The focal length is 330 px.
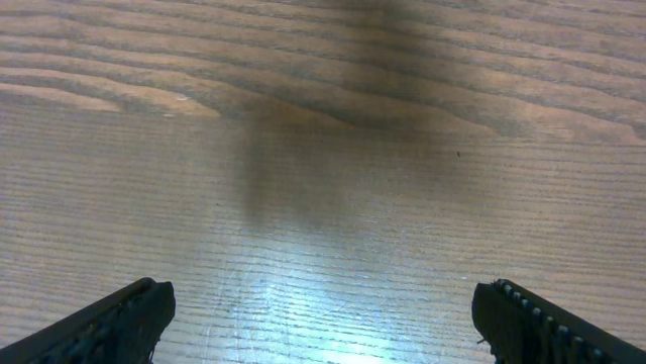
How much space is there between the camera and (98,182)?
0.639 ft

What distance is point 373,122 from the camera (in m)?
0.192

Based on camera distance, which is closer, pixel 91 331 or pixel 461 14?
pixel 91 331

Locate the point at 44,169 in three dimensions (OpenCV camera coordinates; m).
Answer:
(-0.170, -0.008, 0.196)

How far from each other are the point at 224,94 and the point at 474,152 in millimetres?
151

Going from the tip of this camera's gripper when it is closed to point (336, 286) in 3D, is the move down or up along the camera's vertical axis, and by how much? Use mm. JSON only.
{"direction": "down", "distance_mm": 26}

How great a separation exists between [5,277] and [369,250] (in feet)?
0.713

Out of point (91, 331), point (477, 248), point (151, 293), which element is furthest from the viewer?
point (477, 248)

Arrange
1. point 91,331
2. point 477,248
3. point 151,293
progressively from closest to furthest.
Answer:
point 91,331 → point 151,293 → point 477,248

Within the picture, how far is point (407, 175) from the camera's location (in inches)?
7.49

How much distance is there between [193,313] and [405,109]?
17.2cm

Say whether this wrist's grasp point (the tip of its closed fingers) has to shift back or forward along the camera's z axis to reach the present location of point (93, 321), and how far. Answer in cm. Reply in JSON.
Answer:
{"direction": "back", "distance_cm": 2.8}

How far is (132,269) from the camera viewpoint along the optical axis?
0.631 ft

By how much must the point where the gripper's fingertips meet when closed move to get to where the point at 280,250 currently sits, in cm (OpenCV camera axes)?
(-2.6, 0.5, 9.5)

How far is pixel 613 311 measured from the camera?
7.26 inches

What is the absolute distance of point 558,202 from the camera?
0.187 metres

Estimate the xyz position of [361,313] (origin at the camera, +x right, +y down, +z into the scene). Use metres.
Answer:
(0.021, 0.075, 0.188)

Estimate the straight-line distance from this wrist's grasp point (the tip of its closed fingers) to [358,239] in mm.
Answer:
96

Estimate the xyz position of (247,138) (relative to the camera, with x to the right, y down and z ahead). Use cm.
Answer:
(-4.6, -2.6, 19.3)

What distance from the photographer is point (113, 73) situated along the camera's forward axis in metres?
0.197

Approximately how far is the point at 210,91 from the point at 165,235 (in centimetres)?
8.9

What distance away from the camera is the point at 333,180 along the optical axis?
19.1 cm

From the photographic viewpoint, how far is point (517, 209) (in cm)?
18.8

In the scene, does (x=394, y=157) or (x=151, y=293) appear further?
(x=394, y=157)

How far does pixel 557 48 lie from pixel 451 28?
6.3cm

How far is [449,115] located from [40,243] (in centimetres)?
25.4
